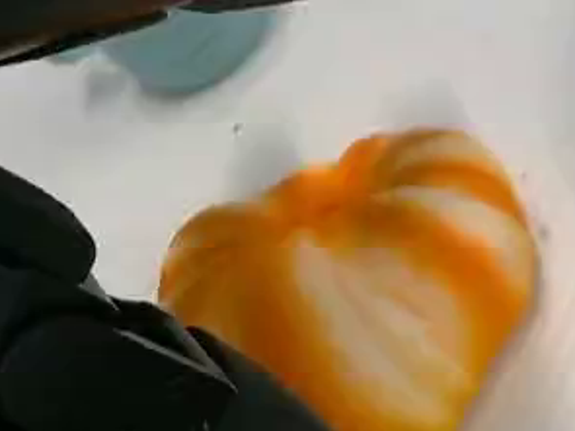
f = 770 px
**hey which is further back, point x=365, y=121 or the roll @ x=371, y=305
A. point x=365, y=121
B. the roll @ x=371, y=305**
A

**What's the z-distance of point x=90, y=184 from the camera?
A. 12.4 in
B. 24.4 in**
A

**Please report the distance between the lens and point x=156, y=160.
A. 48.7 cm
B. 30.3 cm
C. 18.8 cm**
B

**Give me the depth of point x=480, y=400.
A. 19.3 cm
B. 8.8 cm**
A

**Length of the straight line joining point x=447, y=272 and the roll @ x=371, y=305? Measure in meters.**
0.020 m

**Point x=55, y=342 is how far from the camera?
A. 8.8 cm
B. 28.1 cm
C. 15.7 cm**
A

